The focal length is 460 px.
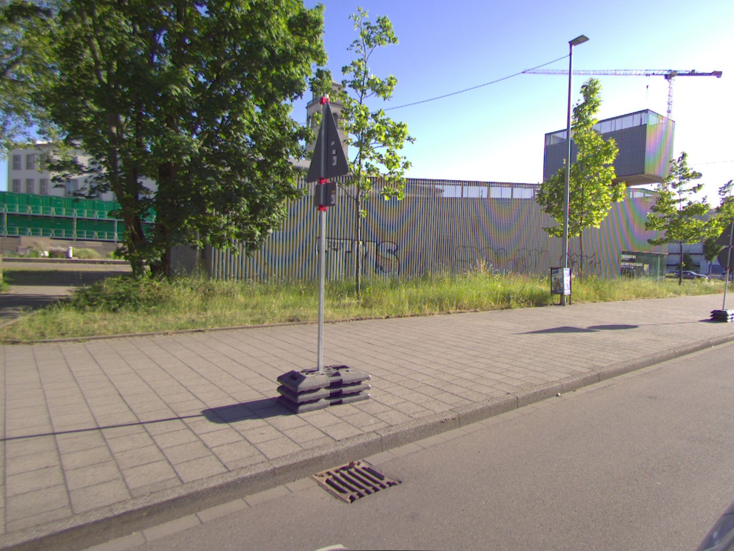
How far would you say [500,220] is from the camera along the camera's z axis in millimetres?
25875

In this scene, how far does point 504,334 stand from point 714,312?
34.5 feet

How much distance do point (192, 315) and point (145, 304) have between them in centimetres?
156

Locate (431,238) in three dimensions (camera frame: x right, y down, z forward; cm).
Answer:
(337, -184, 2328)

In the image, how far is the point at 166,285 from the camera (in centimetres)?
1116

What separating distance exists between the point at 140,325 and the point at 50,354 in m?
1.97

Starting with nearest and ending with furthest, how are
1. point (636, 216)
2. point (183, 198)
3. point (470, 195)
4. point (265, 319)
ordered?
point (265, 319) → point (183, 198) → point (470, 195) → point (636, 216)

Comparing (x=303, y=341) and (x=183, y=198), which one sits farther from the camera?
(x=183, y=198)

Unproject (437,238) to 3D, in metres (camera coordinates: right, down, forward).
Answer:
(3.67, -1.85, 23.47)

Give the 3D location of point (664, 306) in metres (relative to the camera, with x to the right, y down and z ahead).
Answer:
(10.58, 1.06, 15.77)

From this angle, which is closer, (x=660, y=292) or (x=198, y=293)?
(x=198, y=293)

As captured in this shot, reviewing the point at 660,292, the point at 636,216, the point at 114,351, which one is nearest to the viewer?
the point at 114,351

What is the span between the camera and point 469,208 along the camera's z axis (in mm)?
24603

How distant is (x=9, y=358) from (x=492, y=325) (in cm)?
832

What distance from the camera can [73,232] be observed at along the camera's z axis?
65.3m

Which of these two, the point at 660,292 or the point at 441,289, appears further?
the point at 660,292

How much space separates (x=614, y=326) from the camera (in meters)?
10.5

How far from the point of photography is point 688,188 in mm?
26082

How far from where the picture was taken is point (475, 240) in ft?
81.7

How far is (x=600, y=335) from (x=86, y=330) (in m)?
9.43

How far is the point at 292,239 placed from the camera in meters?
19.2

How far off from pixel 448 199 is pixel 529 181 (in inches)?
262

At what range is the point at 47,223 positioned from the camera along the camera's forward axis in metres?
63.8
